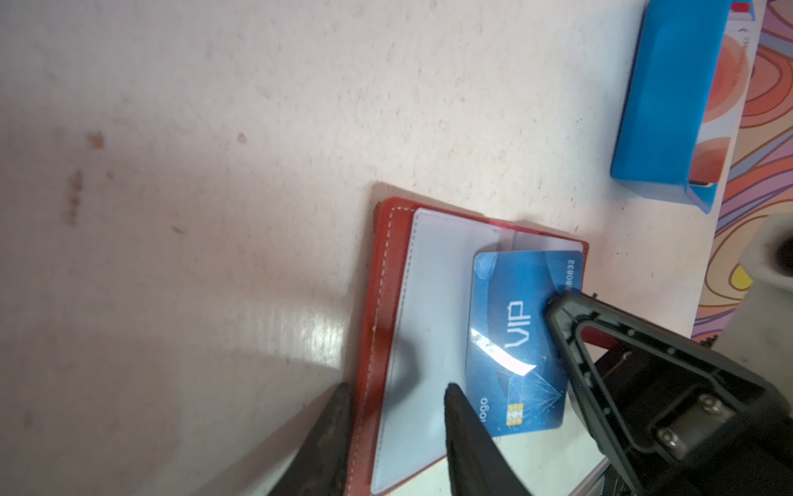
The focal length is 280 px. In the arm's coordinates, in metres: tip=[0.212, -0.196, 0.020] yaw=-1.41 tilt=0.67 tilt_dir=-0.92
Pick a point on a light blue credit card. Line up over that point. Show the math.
Light blue credit card: pixel (515, 335)
Where the gripper would land: (390, 396)
Error right in the image ~ 0.061 m
Error up in the image ~ 0.007 m
Image right, in the arm's axes = (cos(yaw), sin(yaw)) = (cos(-1.41), sin(-1.41)) = (0.160, -0.987)
Image up, in the arm's axes = (-sin(yaw), cos(yaw)) = (0.987, 0.160)
Move = error right * image right + error up * image up = 0.061 * (0.160, -0.987) + 0.007 * (0.987, 0.160) = (0.017, -0.059) m
Target = tip + move = (0.212, -0.196) + (0.017, -0.059) = (0.229, -0.255) m
Length of the move = sqrt(0.017**2 + (-0.059)**2) = 0.061 m
Already lined up (within 0.02 m)? 0.061 >= 0.02, so no
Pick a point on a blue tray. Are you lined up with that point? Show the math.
Blue tray: pixel (661, 108)
Where the gripper would land: (390, 396)
Error right in the image ~ 0.188 m
Error up in the image ~ 0.114 m
Image right, in the arm's axes = (cos(yaw), sin(yaw)) = (cos(-1.41), sin(-1.41)) = (0.160, -0.987)
Image up, in the arm's axes = (-sin(yaw), cos(yaw)) = (0.987, 0.160)
Move = error right * image right + error up * image up = 0.188 * (0.160, -0.987) + 0.114 * (0.987, 0.160) = (0.143, -0.167) m
Target = tip + move = (0.212, -0.196) + (0.143, -0.167) = (0.355, -0.363) m
Length of the move = sqrt(0.143**2 + (-0.167)**2) = 0.220 m
Lined up (within 0.02 m)? 0.220 >= 0.02, so no
